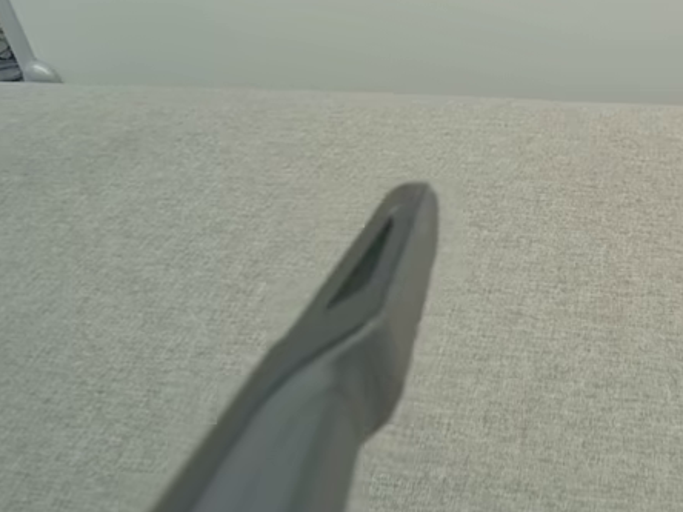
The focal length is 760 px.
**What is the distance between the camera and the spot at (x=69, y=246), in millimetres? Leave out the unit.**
403

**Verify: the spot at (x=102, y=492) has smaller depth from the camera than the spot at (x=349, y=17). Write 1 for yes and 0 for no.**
1

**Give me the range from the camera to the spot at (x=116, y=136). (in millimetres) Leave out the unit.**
492

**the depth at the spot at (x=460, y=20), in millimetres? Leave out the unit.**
667

